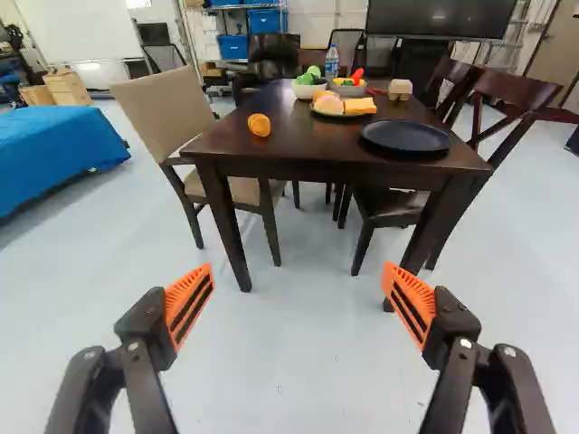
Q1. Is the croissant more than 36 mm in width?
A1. yes

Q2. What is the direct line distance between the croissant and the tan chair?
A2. approx. 485 mm

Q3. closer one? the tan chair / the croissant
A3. the croissant

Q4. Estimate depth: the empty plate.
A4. approx. 632 mm

